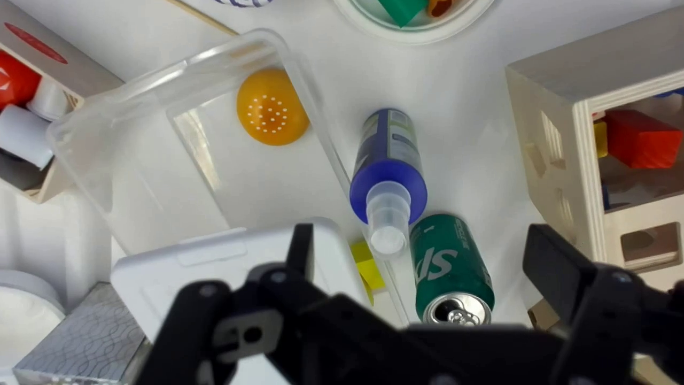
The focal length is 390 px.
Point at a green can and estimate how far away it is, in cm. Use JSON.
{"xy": [455, 293], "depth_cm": 30.7}
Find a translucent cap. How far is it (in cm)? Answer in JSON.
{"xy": [388, 198], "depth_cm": 23.0}
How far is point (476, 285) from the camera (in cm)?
30.9
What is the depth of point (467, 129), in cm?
36.7
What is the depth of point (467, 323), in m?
0.317
